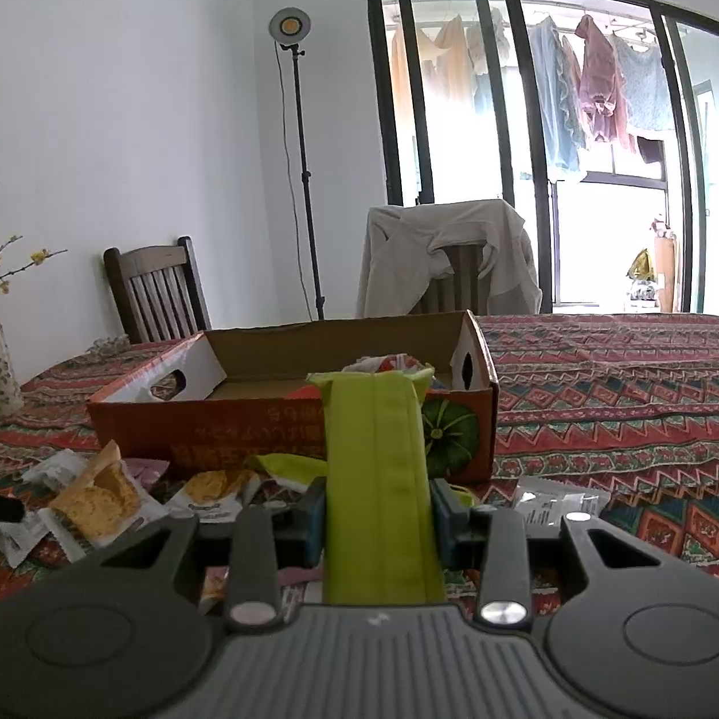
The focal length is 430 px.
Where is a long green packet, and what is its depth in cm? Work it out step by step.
Location: (376, 473)
Edge pixels: (326, 490), (429, 485)
Size in pixels = sqrt((429 - 326)**2 + (490 - 485)**2) = 103 px
Actual size ~ 2.9 cm
Distance = focal length * actual size / size in pixels = 430 * 2.9 / 103 = 12.1 cm
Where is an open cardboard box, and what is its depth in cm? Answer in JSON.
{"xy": [288, 427], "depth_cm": 27.7}
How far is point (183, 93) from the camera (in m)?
1.11
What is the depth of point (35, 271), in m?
0.66
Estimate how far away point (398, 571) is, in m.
0.10
